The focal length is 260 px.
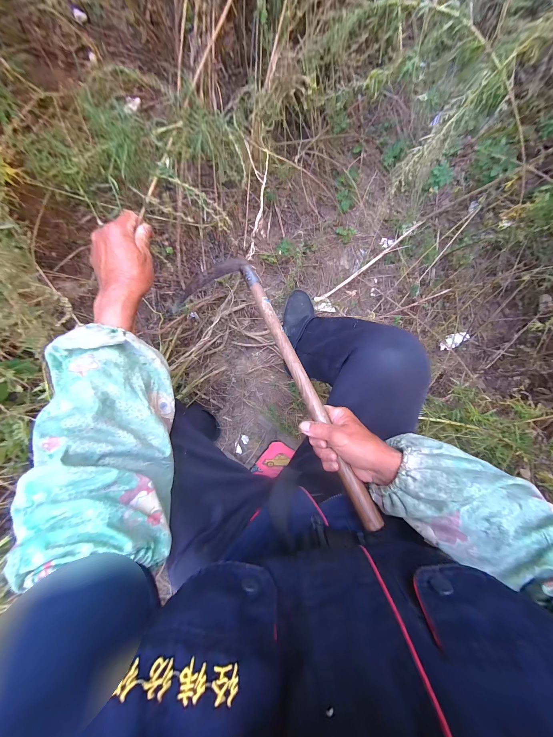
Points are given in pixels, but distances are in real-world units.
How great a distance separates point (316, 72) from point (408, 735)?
0.838 meters

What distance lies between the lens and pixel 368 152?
2.649 ft

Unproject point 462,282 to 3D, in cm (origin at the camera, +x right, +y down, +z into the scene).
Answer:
(59.4, -27.4, 82.2)

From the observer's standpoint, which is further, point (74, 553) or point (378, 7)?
point (378, 7)

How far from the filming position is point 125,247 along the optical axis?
34.3 centimetres

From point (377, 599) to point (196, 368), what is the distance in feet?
2.293

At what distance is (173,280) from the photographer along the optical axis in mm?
776

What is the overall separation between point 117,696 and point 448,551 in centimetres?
33.0

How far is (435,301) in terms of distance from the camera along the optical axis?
853 mm

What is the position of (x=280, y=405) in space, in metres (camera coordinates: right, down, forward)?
(0.014, 0.126, 0.875)

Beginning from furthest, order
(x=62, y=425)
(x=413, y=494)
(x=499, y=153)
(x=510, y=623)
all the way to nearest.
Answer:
(x=499, y=153) > (x=413, y=494) > (x=62, y=425) > (x=510, y=623)

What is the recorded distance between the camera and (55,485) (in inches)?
9.83

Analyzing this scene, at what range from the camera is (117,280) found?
1.097ft

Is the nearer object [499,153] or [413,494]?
[413,494]

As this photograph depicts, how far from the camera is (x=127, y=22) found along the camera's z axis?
2.373ft

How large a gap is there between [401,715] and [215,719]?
4.14 inches

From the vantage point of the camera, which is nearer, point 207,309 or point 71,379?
point 71,379

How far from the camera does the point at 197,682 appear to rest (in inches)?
6.26

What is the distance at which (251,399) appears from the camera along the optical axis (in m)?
0.862

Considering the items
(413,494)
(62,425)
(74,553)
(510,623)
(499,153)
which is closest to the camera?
(510,623)

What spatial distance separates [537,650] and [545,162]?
0.860m

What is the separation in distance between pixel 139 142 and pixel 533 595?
2.352 ft

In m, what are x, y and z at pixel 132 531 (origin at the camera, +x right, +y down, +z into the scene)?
(-0.129, 0.147, 0.232)
